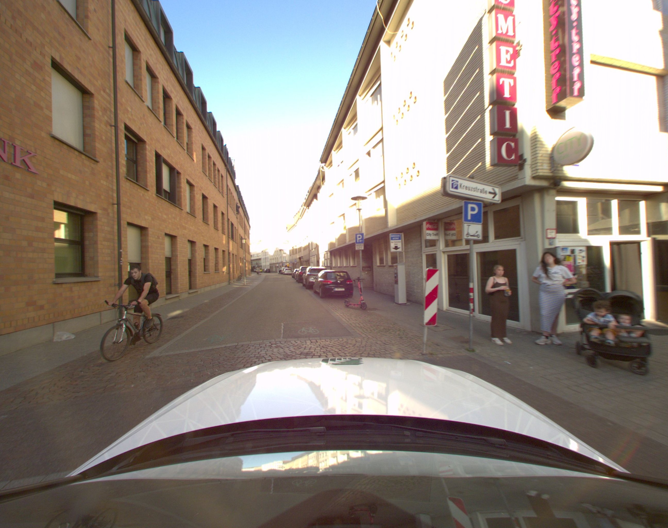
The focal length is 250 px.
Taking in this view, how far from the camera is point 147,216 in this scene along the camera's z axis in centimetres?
1089

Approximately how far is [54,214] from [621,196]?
1412cm

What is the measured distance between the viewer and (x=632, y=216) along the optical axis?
6379 mm

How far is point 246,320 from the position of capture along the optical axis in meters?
7.50

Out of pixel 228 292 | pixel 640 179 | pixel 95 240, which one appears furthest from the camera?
pixel 228 292

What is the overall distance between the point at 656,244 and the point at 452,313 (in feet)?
16.2

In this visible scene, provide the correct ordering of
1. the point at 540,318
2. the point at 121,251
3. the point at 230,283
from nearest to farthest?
the point at 540,318 → the point at 121,251 → the point at 230,283

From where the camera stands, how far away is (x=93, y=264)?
7970mm

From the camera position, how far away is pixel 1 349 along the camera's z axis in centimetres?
517

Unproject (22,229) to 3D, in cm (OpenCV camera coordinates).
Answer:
(-714, -74, 564)

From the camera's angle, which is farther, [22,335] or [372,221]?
[372,221]

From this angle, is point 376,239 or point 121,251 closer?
point 121,251

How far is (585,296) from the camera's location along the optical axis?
425cm

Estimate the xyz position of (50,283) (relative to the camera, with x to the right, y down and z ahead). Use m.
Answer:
(-7.26, 0.52, 6.30)

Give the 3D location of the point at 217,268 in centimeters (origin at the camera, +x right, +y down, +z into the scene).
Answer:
(-1097, 52, 2263)

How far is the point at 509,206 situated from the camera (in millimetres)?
6169

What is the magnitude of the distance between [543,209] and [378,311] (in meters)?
5.50

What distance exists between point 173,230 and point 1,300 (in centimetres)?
872

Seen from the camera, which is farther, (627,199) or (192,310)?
(192,310)

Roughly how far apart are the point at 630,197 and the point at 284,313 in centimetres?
988

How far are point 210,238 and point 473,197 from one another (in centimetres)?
1989

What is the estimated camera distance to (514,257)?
6058mm

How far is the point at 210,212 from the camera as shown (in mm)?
20252
